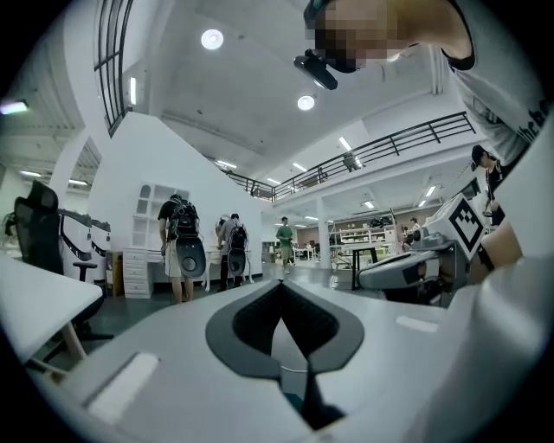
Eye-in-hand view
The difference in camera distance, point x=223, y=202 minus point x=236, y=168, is -15.4 ft.
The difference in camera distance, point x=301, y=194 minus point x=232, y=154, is -6.1 ft.
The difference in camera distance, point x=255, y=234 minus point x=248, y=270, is 2.5 ft.
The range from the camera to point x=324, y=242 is 12.9 ft.
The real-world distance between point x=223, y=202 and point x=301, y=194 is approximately 8.9 ft.
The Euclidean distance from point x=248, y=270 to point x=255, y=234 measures 3.4 ft.
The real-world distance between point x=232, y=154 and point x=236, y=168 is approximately 4.0 ft.
